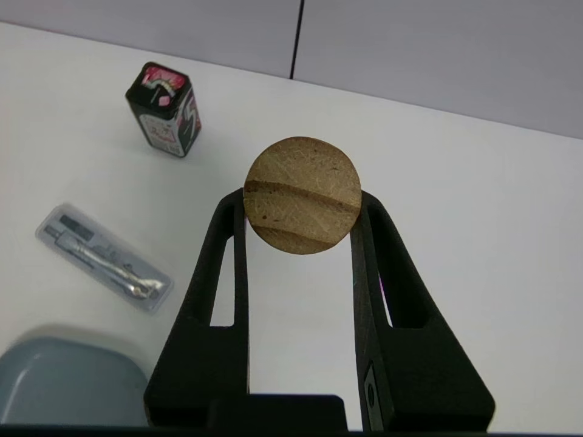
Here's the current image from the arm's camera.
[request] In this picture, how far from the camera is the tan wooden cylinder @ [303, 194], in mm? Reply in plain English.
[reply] 88 millimetres, roughly.
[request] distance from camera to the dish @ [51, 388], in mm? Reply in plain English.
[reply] Close to 299 millimetres.
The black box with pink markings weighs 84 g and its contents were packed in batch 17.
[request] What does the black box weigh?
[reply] 84 g
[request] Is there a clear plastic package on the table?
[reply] Yes, a clear plastic package lies on the left side of the table.
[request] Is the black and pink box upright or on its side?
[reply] The black and pink box appears to be standing upright.
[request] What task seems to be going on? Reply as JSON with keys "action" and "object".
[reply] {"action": "holding or moving with a gripper", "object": "round tan piece"}
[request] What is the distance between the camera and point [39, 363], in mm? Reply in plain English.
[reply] I'd estimate 302 millimetres.
